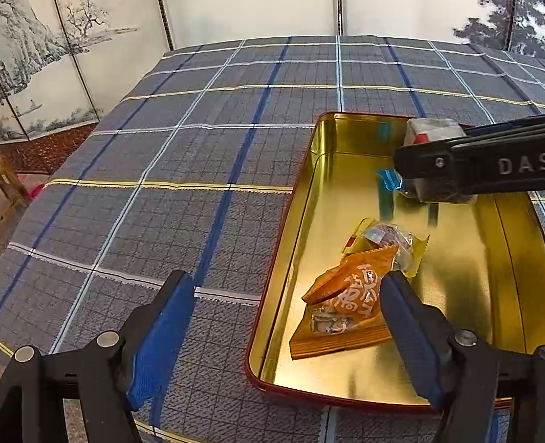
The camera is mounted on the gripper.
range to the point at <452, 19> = 60.3 centimeters.
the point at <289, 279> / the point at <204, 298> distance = 6.2 centimeters.
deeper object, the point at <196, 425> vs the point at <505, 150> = The point at <196, 425>.
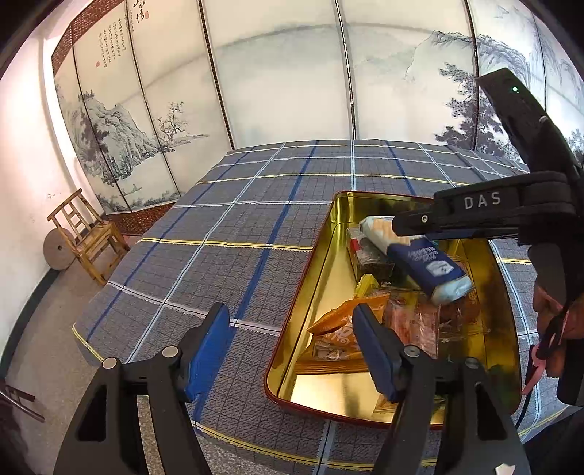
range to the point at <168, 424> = 3.9 centimeters.
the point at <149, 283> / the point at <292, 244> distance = 20.5 centimeters.
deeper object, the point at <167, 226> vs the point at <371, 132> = The point at <371, 132>.
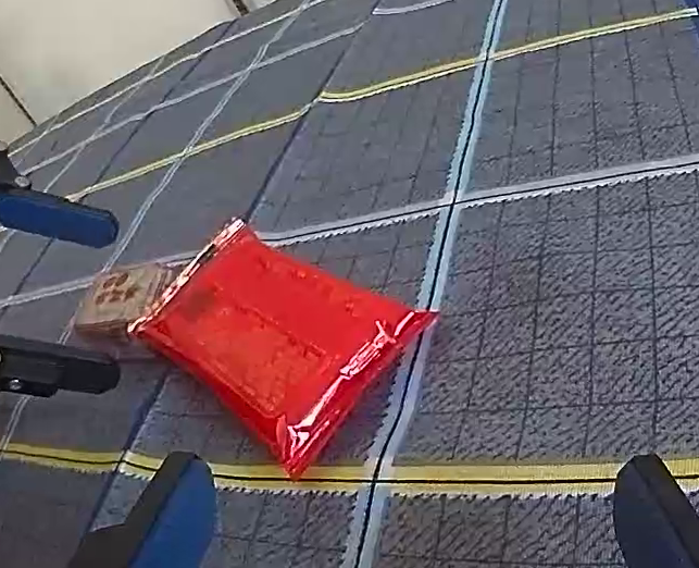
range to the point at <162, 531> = 8.9 centimeters.
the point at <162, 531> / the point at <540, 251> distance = 14.1 centimeters.
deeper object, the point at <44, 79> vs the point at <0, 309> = The point at <44, 79>.
